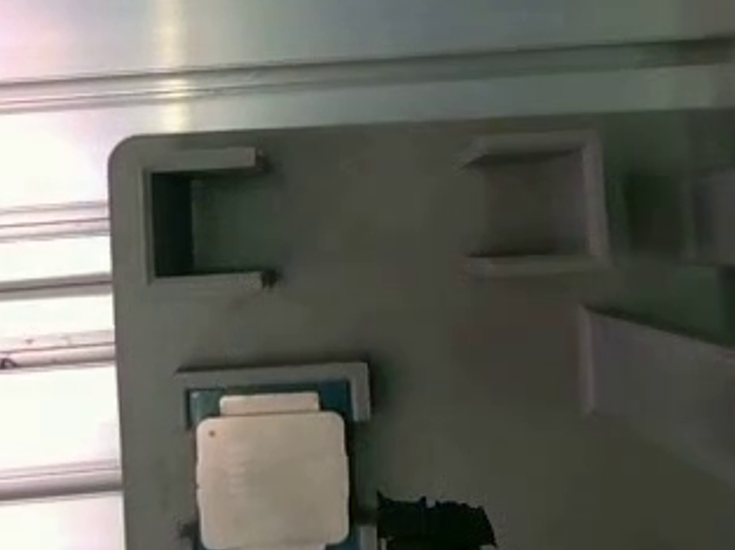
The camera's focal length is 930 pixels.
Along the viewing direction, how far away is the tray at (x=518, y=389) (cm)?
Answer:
Looks like 28.9 cm.
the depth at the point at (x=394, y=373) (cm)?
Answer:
28.7 cm, roughly.
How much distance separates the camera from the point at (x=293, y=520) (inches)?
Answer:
10.7 in from the camera.
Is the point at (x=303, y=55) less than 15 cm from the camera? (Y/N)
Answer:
N.
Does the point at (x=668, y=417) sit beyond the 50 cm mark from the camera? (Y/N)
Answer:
N.
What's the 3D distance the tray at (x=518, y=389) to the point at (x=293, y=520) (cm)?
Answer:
They're about 7.8 cm apart.
